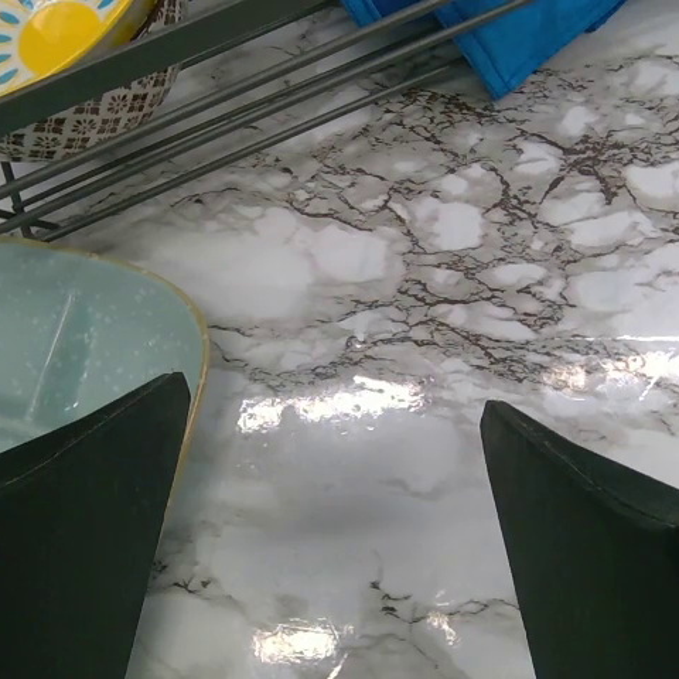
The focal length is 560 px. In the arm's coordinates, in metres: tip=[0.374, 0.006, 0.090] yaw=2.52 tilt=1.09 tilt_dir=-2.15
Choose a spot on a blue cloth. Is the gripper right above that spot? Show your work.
Blue cloth: at (507, 48)
Going straight down, the gripper lands at: (347, 432)
Offset right in the picture ≈ 0.064 m
Offset up in the picture ≈ 0.141 m
Picture right, in the arm's axes = (cos(yaw), sin(yaw)) = (cos(2.52), sin(2.52)) = (-0.813, 0.582)
Picture up, in the arm's axes = (-sin(yaw), cos(yaw)) = (-0.582, -0.813)
Move = offset right × picture right + offset up × picture up = 0.064 × (-0.813, 0.582) + 0.141 × (-0.582, -0.813) = (-0.134, -0.077) m
New position = tip + move = (0.374, 0.006) + (-0.134, -0.077) = (0.240, -0.071) m
Length of the move = √((-0.134)² + (-0.077)²) = 0.155 m
Lined up (within 0.02 m)? 0.155 ≥ 0.02, so no
